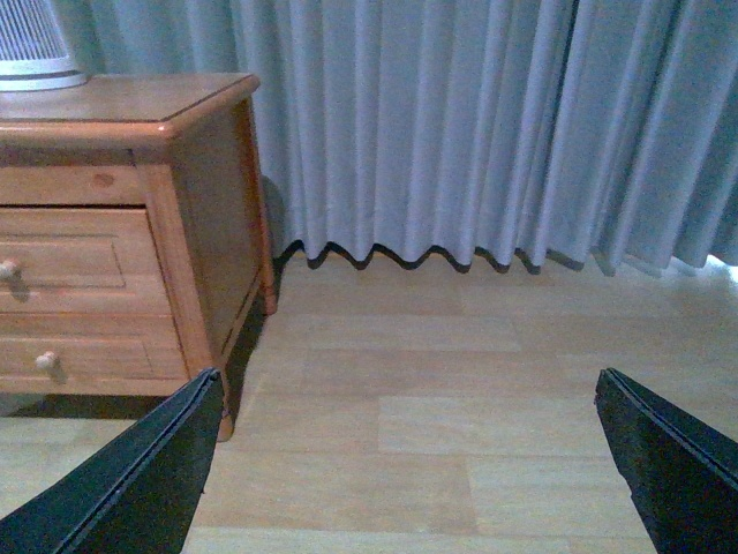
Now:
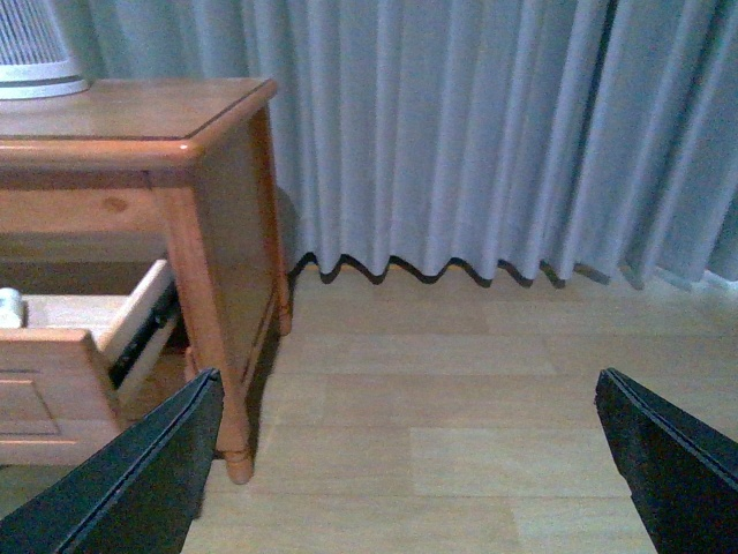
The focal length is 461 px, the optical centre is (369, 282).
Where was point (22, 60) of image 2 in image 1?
[26, 56]
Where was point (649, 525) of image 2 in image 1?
on the gripper
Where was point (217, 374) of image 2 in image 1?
on the gripper
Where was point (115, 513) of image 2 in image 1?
on the gripper
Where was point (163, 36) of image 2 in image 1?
[163, 35]
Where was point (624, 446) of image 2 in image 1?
on the gripper
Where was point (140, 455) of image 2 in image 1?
on the gripper
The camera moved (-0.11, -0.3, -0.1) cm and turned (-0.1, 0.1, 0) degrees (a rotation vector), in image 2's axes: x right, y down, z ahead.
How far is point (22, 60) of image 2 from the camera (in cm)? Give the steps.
Same point in image 1: (26, 56)
Lens distortion: small
With the camera's turn undone = (26, 56) rotated by (0.1, -0.1, 0) degrees = (24, 55)
Parallax in y = 55 - 60 = -5 px, too small to triangulate
Depth: about 59.5 cm
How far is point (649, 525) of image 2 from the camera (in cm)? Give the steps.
Same point in image 1: it moves with the camera, so can't triangulate
Depth: about 8.5 cm
